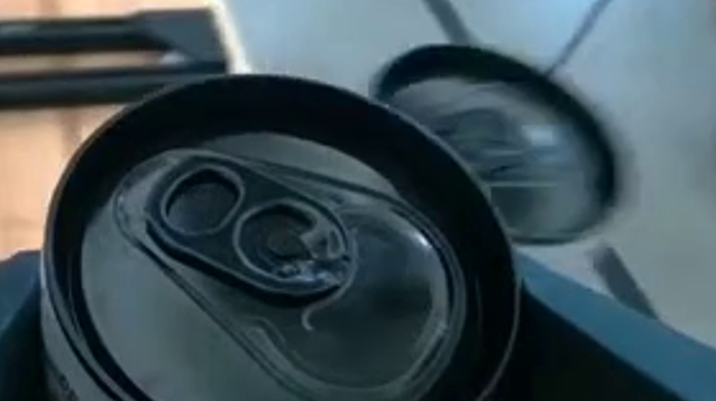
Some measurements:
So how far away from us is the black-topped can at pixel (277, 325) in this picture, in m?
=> It's about 0.093 m away.
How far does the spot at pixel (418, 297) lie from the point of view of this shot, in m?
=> 0.099 m or so.
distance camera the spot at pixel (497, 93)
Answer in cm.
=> It's about 18.9 cm away.
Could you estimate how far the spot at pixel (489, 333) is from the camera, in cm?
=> The camera is 10.0 cm from the spot at pixel (489, 333).
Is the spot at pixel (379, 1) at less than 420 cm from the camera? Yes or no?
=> Yes.
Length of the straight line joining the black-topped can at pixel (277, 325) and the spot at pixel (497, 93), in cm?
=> I'd say 11.0 cm.
